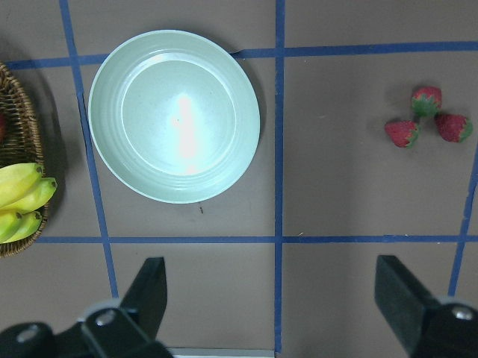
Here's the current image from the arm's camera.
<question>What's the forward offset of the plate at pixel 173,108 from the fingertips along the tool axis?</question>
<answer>10.6 in.</answer>
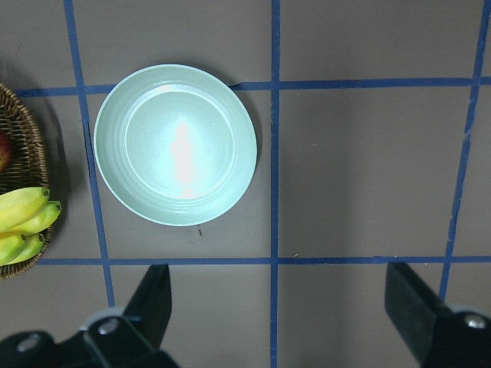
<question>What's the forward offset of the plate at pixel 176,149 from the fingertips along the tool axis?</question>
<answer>11.8 in.</answer>
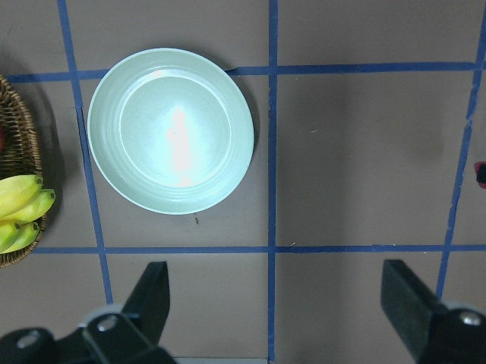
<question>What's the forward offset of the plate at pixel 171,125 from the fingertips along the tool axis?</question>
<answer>11.3 in.</answer>
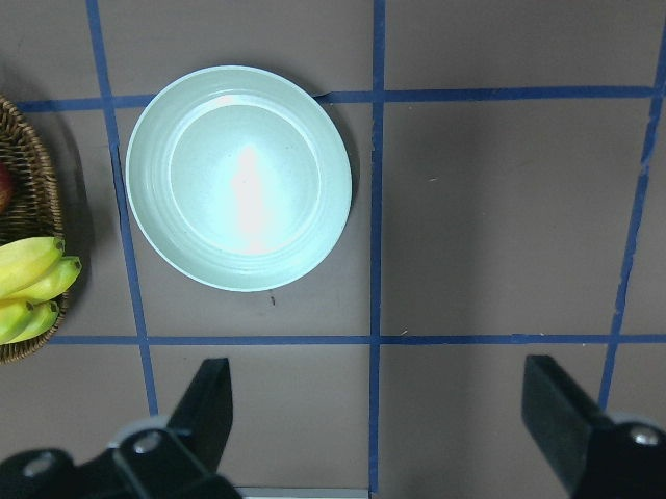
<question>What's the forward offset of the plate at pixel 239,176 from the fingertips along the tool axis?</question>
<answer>11.5 in.</answer>
